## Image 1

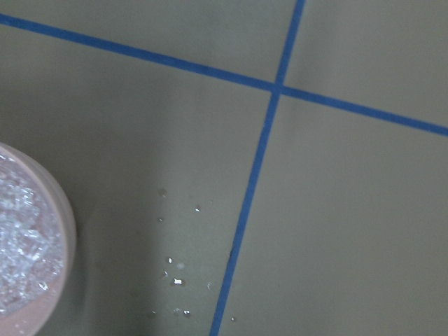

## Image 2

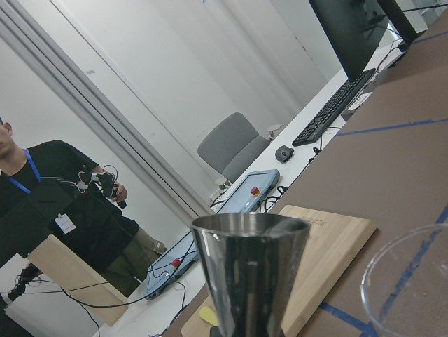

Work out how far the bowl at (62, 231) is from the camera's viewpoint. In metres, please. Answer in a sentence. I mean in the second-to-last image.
I'd estimate 0.260 m.
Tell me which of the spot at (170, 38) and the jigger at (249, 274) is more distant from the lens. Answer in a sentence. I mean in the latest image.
I think the spot at (170, 38).
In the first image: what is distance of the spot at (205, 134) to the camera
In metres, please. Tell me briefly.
0.357 m from the camera.
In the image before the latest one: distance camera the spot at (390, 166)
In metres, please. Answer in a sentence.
I'd estimate 0.375 m.
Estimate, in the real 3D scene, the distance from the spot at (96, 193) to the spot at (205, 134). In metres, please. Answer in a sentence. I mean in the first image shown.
It's about 0.136 m.
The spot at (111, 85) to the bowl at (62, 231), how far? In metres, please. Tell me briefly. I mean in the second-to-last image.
Straight line: 0.163 m.
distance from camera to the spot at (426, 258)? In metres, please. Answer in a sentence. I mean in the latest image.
The camera is 0.171 m from the spot at (426, 258).
